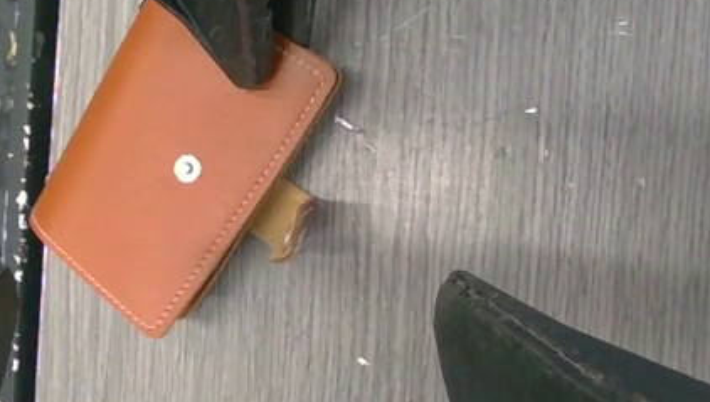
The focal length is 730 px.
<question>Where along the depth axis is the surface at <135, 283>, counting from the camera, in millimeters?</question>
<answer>228 millimeters</answer>
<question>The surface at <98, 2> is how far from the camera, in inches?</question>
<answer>10.2 inches</answer>
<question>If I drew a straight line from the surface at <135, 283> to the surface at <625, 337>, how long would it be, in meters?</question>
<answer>0.148 meters</answer>
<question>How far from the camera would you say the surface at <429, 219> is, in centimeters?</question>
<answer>23.6 centimeters</answer>
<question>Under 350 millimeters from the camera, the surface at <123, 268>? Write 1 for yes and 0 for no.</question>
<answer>1</answer>
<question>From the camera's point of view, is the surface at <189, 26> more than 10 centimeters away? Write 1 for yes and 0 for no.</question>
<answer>1</answer>
